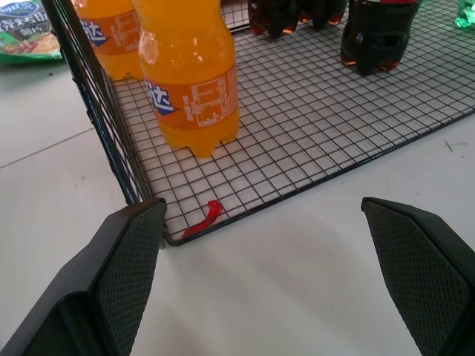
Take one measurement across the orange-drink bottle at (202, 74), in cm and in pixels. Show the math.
Physical span ≈ 5.7 cm
Edge pixels: (146, 81), (235, 71)
Span in the image = √((235 − 146)² + (81 − 71)²) = 90 px
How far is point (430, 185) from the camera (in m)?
0.191
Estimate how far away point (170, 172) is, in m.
0.220
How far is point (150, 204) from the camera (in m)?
0.095
